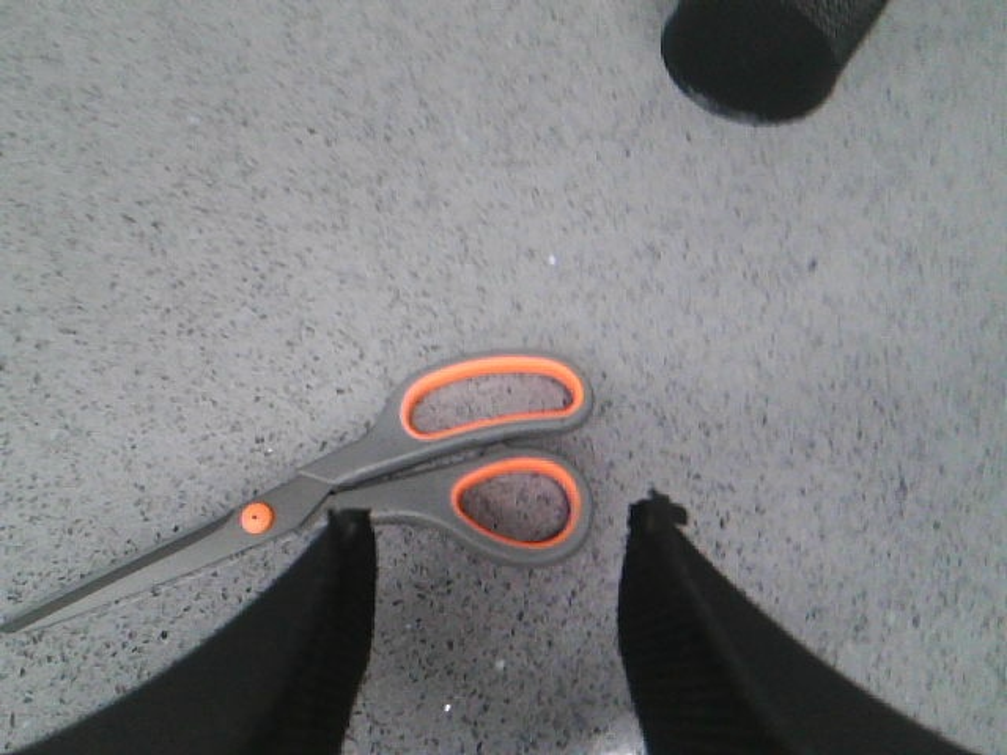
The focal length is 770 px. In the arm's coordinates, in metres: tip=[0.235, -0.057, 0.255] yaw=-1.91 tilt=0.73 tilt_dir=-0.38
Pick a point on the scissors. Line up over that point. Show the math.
Scissors: pixel (427, 474)
Spot straight below the gripper: (471, 609)
Error right in the image: about -0.017 m
Error up in the image: about 0.042 m
Image right, in the arm's axes = (cos(yaw), sin(yaw)) = (cos(-1.91), sin(-1.91)) = (-0.333, -0.943)
Image up, in the arm's axes = (-sin(yaw), cos(yaw)) = (0.943, -0.333)
Move = error right * image right + error up * image up = -0.017 * (-0.333, -0.943) + 0.042 * (0.943, -0.333) = (0.045, 0.002) m
Target = tip + move = (0.235, -0.057) + (0.045, 0.002) = (0.280, -0.055) m
Length of the move = sqrt(0.045^2 + 0.002^2) = 0.045 m
Already lined up (within 0.02 m)? 0.045 >= 0.02, so no
